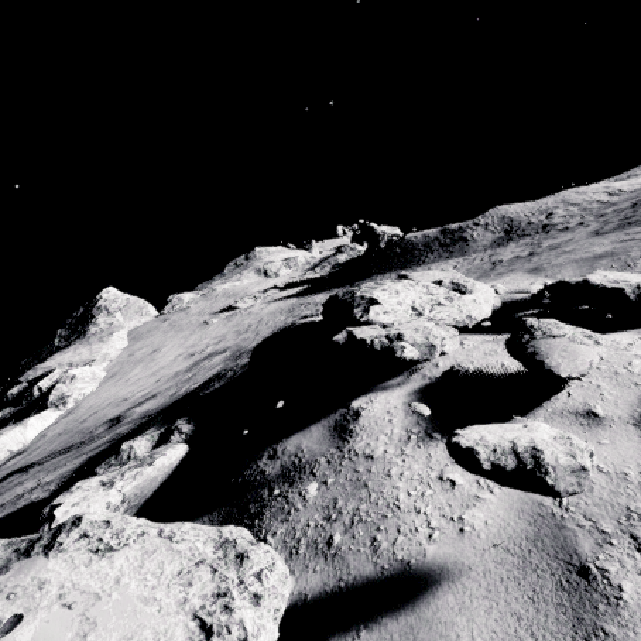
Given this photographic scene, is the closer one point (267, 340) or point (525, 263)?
point (267, 340)

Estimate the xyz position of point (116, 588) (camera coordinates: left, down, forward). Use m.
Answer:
(0.65, 0.86, 1.56)

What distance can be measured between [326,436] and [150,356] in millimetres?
30897

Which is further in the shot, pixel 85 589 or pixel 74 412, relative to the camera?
pixel 74 412

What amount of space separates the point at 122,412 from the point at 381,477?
19.6 m

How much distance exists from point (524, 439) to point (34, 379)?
134 feet

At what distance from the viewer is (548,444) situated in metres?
2.13

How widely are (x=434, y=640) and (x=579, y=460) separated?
3.47 feet

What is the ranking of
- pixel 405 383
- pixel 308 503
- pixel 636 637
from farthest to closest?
pixel 405 383 → pixel 308 503 → pixel 636 637

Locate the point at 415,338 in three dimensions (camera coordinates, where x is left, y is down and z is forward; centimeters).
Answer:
(-77, 14, 351)

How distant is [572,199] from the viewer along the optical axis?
29.0m

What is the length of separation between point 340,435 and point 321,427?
0.38 metres

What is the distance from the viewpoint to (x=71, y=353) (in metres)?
39.2

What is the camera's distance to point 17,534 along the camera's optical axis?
6.83 m

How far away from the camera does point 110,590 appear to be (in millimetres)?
1556

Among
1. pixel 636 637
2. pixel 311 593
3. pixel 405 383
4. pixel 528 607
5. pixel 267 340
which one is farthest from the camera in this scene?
pixel 267 340

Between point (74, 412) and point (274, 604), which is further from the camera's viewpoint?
point (74, 412)

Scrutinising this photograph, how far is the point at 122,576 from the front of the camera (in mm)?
1591

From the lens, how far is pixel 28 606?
1.54m

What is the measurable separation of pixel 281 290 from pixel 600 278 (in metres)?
41.8

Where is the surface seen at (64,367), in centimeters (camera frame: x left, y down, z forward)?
(1880, 348, 3610)

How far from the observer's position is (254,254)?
215ft

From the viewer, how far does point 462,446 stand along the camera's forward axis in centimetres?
213
